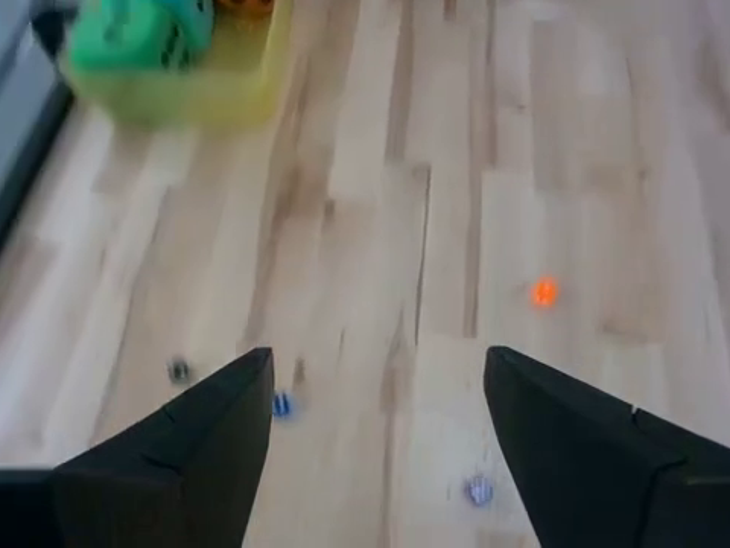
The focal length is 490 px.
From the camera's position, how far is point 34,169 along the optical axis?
0.438 metres

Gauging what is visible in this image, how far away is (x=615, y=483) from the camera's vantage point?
2.65 inches

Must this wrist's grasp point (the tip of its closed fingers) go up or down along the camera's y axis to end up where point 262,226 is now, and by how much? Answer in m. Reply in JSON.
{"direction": "up", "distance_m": 0.061}

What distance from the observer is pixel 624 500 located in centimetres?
6.5

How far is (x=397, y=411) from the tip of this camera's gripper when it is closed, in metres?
0.251

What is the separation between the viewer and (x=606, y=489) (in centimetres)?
6.9

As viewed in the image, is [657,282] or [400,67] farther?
[400,67]

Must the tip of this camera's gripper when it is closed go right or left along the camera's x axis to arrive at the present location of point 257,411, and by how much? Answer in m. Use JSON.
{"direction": "left", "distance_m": 0.024}

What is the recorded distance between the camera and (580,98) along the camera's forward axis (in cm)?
47.0

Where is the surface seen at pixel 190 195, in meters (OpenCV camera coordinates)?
(-0.155, -0.070, 0.430)

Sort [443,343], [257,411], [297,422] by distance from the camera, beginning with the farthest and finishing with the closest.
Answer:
[443,343] > [297,422] > [257,411]

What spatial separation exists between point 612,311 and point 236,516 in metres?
0.364

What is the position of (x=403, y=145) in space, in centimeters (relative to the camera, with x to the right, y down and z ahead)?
(3.4, -11.6, 45.0)

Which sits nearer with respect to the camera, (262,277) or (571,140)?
(262,277)

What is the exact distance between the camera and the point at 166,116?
1.504 feet

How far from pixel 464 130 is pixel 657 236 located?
7.19 inches

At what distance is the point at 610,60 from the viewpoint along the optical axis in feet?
1.607

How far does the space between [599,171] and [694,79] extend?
0.148 meters

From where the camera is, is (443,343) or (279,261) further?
(279,261)

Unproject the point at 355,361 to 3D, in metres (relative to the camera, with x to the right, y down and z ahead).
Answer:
(-0.008, 0.065, 0.365)

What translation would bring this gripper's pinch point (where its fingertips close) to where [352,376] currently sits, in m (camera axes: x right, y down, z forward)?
(-0.014, 0.055, 0.250)

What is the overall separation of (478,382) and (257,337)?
16.6 cm

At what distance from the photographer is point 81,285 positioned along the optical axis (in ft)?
1.293

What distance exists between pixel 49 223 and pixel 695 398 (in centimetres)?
53.0

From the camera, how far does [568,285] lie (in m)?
0.388

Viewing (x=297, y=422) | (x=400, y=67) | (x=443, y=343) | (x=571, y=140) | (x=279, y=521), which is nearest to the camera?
(x=279, y=521)

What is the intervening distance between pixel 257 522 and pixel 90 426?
0.142 m
